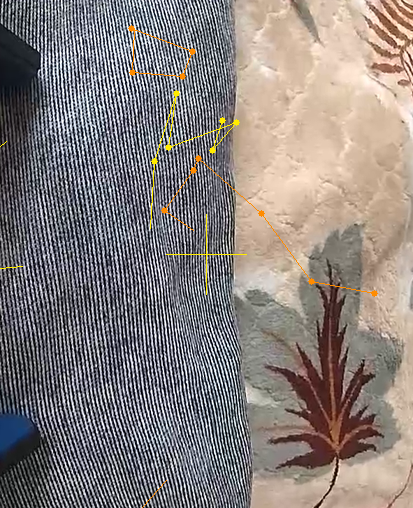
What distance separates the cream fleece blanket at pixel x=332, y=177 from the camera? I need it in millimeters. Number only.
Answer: 184
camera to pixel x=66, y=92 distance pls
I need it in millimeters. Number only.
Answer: 104
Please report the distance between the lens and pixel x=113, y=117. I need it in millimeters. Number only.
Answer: 111
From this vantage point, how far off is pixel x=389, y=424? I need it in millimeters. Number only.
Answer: 234
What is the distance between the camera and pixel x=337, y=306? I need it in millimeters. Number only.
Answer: 195
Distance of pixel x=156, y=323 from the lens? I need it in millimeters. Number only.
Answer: 121
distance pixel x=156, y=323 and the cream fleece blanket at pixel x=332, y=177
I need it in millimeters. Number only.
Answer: 109
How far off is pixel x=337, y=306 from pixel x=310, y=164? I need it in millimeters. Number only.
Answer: 67
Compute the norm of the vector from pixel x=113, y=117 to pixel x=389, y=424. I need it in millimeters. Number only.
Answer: 234
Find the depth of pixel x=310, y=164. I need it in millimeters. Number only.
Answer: 179
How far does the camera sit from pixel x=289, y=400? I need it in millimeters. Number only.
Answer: 176
